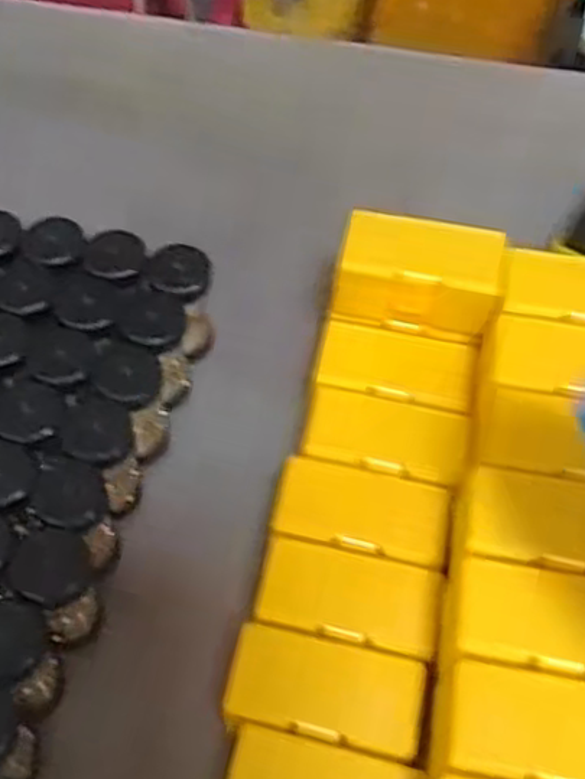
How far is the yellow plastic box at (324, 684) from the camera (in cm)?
41.2
